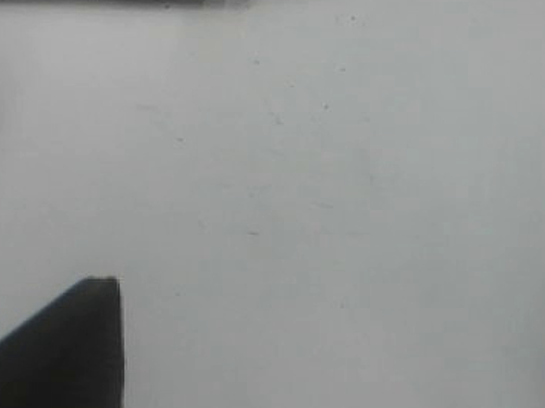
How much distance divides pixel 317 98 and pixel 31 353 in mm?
394

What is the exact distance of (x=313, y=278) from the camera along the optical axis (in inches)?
15.97

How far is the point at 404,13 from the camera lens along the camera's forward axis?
520 millimetres

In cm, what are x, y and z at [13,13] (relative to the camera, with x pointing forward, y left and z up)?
(54.0, 17.8, 13.2)

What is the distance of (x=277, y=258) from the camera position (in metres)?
0.41

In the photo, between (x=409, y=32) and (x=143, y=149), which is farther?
(x=409, y=32)

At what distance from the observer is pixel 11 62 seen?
0.51 metres

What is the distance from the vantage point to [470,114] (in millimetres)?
462

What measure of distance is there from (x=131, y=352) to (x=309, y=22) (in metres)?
0.25

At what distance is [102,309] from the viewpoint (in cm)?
11.1

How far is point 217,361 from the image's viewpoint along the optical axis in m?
0.39

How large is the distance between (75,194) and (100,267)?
52 mm

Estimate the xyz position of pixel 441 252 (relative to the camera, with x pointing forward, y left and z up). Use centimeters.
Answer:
(40.9, -9.1, -2.6)

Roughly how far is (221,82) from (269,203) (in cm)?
10.1

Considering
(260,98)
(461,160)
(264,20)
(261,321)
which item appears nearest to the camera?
(261,321)

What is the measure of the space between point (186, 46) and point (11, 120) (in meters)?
0.12

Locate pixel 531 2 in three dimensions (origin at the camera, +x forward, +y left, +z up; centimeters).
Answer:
(52.0, -18.3, 14.3)

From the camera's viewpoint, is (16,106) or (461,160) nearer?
(461,160)

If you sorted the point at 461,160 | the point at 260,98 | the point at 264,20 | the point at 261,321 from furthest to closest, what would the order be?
the point at 264,20 > the point at 260,98 > the point at 461,160 > the point at 261,321

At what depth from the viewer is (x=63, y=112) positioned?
19.07 inches

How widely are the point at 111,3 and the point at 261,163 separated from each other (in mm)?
182

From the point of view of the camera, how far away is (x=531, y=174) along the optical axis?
0.43 metres

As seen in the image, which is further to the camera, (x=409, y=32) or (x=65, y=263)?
(x=409, y=32)
